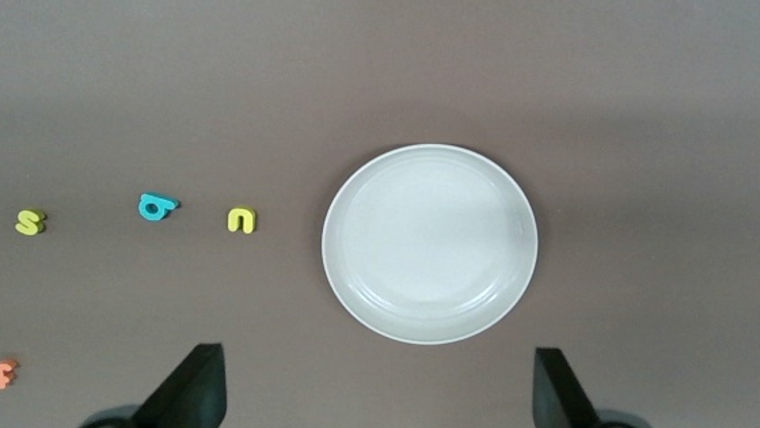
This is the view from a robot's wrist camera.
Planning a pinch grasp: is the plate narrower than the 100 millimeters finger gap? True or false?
False.
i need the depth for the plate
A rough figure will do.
502 millimeters.
